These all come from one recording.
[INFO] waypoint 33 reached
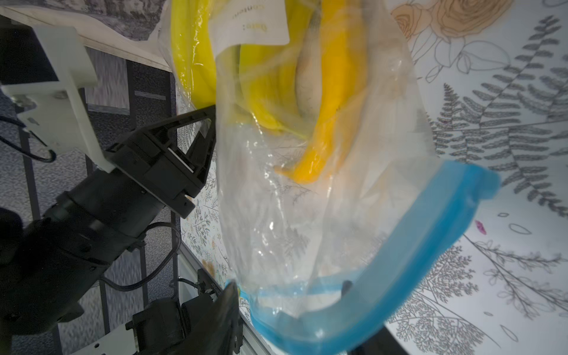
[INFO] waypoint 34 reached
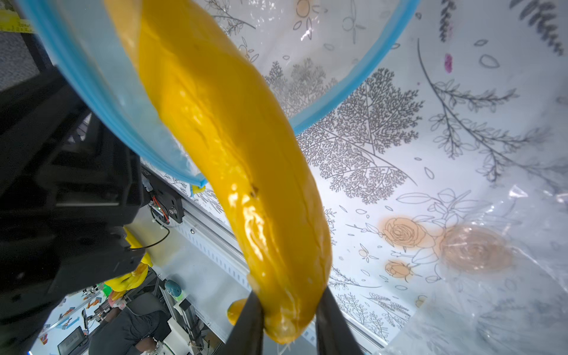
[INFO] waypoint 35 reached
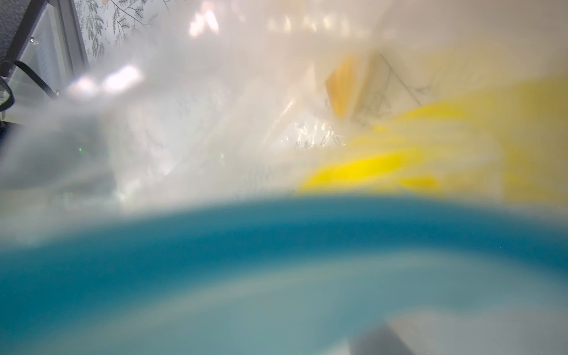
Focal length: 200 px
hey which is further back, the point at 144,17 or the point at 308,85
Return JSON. {"estimate": "point at 144,17"}
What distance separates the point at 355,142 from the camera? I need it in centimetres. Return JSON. {"estimate_cm": 12.0}
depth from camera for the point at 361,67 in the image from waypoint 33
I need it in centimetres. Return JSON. {"estimate_cm": 15.5}
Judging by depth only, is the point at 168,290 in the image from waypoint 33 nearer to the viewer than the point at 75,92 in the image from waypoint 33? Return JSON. {"estimate": false}
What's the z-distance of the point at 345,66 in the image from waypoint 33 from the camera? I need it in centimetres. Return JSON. {"estimate_cm": 15.4}
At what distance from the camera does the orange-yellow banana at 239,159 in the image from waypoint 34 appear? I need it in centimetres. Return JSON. {"estimate_cm": 6.1}
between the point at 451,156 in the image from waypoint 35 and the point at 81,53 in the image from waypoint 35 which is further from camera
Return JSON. {"estimate": "point at 81,53 in the image from waypoint 35"}
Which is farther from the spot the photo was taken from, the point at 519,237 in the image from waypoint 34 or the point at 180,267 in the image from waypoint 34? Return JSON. {"estimate": "point at 180,267 in the image from waypoint 34"}
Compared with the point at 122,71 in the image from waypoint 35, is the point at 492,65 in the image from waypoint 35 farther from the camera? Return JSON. {"estimate": false}
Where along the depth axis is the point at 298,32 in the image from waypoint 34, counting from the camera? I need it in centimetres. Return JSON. {"estimate_cm": 13.5}
